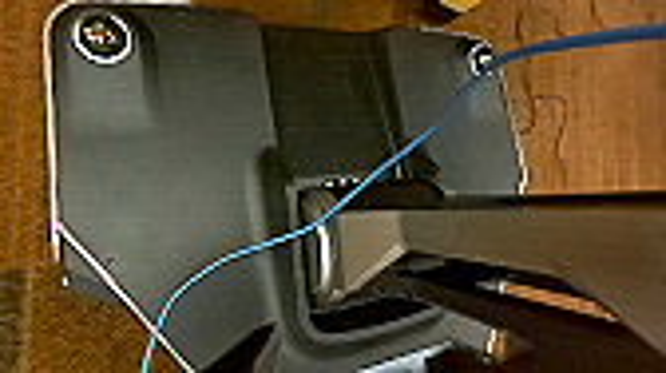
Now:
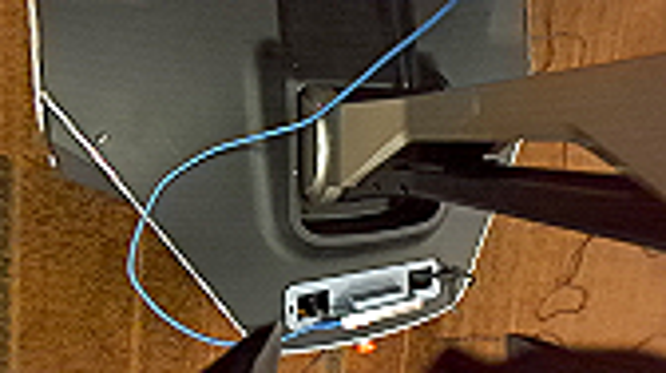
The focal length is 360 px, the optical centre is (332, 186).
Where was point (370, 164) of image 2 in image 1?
[372, 271]
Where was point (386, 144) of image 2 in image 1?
[385, 254]
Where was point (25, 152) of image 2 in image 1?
[37, 263]
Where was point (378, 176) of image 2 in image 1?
[382, 280]
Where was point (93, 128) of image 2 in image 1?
[105, 251]
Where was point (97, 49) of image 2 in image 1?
[109, 177]
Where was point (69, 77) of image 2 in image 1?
[83, 206]
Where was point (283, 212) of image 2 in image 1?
[291, 314]
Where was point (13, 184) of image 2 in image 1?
[25, 296]
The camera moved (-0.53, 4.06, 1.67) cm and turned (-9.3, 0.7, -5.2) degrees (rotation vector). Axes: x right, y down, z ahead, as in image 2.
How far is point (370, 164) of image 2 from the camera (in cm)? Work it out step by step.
Match in image 1: (372, 271)
Lens distortion: small
Corrected for the turn = (372, 271) rotated by (9.3, -0.7, 5.2) degrees = (362, 214)
Disparity in y = 214 - 164 = 50 px
Pixels from centre = 214 - 186 = 28 px
Depth = (focal length * move down - pixels from centre * move ahead) / disparity = (360 * 4.06 - 28 * 1.67) / 50 = (1461.6 - 46.76) / 50 = 1414.84 / 50 = 28.3 cm
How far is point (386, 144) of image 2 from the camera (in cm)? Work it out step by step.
Match in image 1: (385, 254)
Lens distortion: small
Corrected for the turn = (385, 254) rotated by (9.3, -0.7, 5.2) degrees = (376, 199)
Disparity in y = 199 - 144 = 55 px
Pixels from centre = 199 - 186 = 13 px
Depth = (focal length * move down - pixels from centre * move ahead) / disparity = (360 * 4.06 - 13 * 1.67) / 55 = (1461.6 - 21.71) / 55 = 1439.89 / 55 = 26.2 cm
